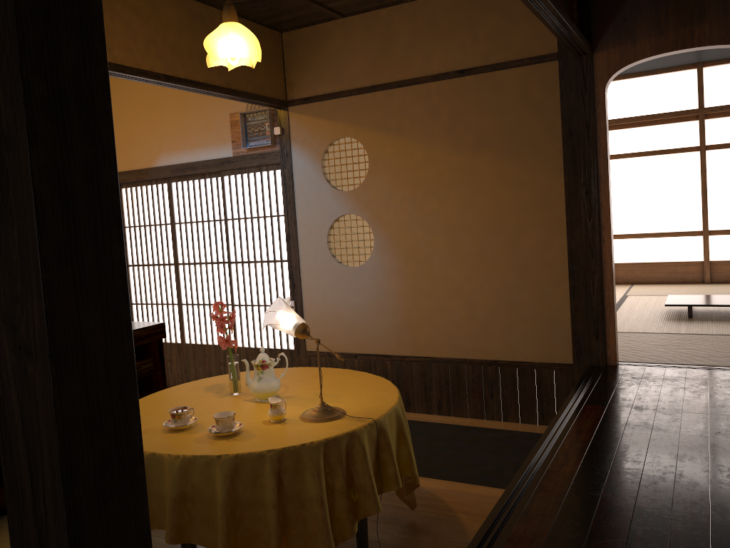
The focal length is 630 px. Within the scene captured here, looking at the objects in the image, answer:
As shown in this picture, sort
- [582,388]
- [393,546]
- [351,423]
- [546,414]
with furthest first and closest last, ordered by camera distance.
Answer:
[546,414]
[582,388]
[393,546]
[351,423]

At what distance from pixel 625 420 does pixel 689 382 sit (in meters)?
0.82

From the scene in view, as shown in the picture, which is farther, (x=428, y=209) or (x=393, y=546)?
(x=428, y=209)

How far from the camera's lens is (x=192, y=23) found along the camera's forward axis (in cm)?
420

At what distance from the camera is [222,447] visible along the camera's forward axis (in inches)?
93.2

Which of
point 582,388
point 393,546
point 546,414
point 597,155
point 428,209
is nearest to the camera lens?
point 393,546

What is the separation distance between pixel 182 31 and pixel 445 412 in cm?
323

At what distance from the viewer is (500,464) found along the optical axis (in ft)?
12.2

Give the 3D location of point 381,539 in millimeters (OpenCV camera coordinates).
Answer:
(79, 1334, 2969)

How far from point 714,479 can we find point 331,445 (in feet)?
4.76

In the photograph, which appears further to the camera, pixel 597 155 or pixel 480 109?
pixel 480 109

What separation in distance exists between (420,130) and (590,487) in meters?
2.88

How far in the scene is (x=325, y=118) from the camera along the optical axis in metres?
4.97

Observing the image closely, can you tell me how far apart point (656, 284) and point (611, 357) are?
4.16 metres

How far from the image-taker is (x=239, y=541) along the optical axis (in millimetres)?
2292

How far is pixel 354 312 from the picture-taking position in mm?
4999

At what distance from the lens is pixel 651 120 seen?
7.64 m

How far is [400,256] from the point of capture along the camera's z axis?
15.6 feet

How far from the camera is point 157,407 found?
2.95 m

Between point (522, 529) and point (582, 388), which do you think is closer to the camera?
point (522, 529)

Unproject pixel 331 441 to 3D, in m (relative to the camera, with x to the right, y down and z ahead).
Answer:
(-0.13, 0.70, 2.39)

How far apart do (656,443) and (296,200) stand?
3.28m

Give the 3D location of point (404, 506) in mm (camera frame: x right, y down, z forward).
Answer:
(206, 1305, 3294)
